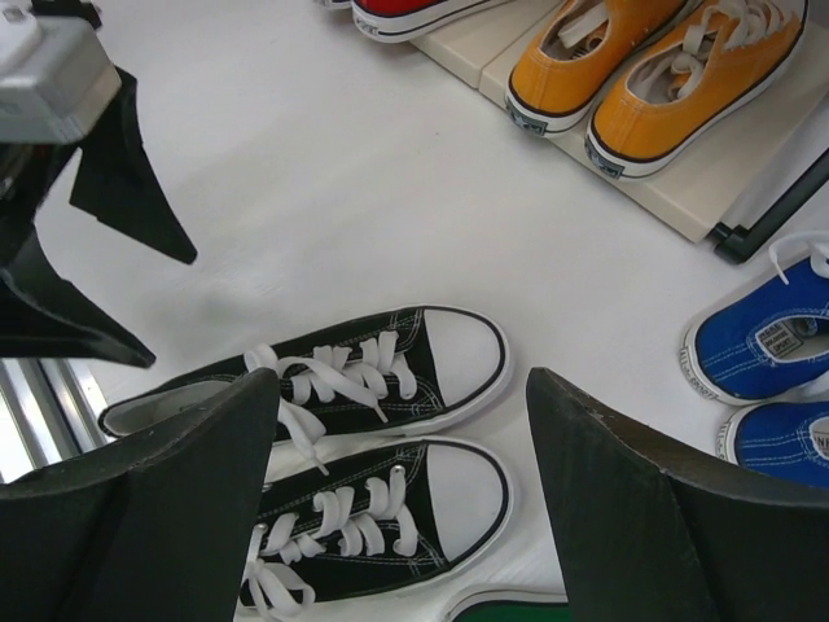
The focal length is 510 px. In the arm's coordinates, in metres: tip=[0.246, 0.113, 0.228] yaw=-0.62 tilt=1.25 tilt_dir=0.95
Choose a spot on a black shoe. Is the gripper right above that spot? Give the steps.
Black shoe: pixel (402, 512)
Where the gripper would land: (403, 454)
Error right in the picture ≈ -0.001 m
Error up in the picture ≈ -0.034 m
Picture right, in the arm's axes = (cos(yaw), sin(yaw)) = (cos(-0.62), sin(-0.62)) = (0.814, -0.581)
Picture up, in the arm's axes = (-sin(yaw), cos(yaw)) = (0.581, 0.814)
Move = error right * picture right + error up * picture up = -0.001 * (0.814, -0.581) + (-0.034) * (0.581, 0.814) = (-0.021, -0.027) m
Goal = tip + move = (0.246, 0.113) + (-0.021, -0.027) = (0.225, 0.086) m
Length of the move = sqrt((-0.021)^2 + (-0.027)^2) = 0.034 m
Lined up (within 0.02 m)? 0.034 >= 0.02, so no
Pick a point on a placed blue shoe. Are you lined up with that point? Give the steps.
Placed blue shoe: pixel (758, 346)
Where the gripper would land: (403, 454)
Error right in the picture ≈ 0.210 m
Error up in the picture ≈ 0.058 m
Picture right, in the arm's axes = (cos(yaw), sin(yaw)) = (cos(-0.62), sin(-0.62)) = (0.814, -0.581)
Picture up, in the arm's axes = (-sin(yaw), cos(yaw)) = (0.581, 0.814)
Move = error right * picture right + error up * picture up = 0.210 * (0.814, -0.581) + 0.058 * (0.581, 0.814) = (0.205, -0.075) m
Goal = tip + move = (0.246, 0.113) + (0.205, -0.075) = (0.451, 0.038) m
Length of the move = sqrt(0.205^2 + (-0.075)^2) = 0.218 m
Lined up (within 0.02 m)? 0.218 >= 0.02, so no
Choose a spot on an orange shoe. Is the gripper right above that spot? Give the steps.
Orange shoe: pixel (735, 46)
Where the gripper would land: (403, 454)
Error right in the picture ≈ 0.233 m
Error up in the picture ≈ 0.277 m
Picture right, in the arm's axes = (cos(yaw), sin(yaw)) = (cos(-0.62), sin(-0.62)) = (0.814, -0.581)
Picture up, in the arm's axes = (-sin(yaw), cos(yaw)) = (0.581, 0.814)
Move = error right * picture right + error up * picture up = 0.233 * (0.814, -0.581) + 0.277 * (0.581, 0.814) = (0.351, 0.090) m
Goal = tip + move = (0.246, 0.113) + (0.351, 0.090) = (0.597, 0.203) m
Length of the move = sqrt(0.351^2 + 0.090^2) = 0.362 m
Lined up (within 0.02 m)? 0.362 >= 0.02, so no
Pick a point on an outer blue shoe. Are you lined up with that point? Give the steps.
Outer blue shoe: pixel (779, 439)
Where the gripper would land: (403, 454)
Error right in the picture ≈ 0.223 m
Error up in the picture ≈ 0.007 m
Picture right, in the arm's axes = (cos(yaw), sin(yaw)) = (cos(-0.62), sin(-0.62)) = (0.814, -0.581)
Picture up, in the arm's axes = (-sin(yaw), cos(yaw)) = (0.581, 0.814)
Move = error right * picture right + error up * picture up = 0.223 * (0.814, -0.581) + 0.007 * (0.581, 0.814) = (0.186, -0.124) m
Goal = tip + move = (0.246, 0.113) + (0.186, -0.124) = (0.432, -0.011) m
Length of the move = sqrt(0.186^2 + (-0.124)^2) = 0.224 m
Lined up (within 0.02 m)? 0.224 >= 0.02, so no
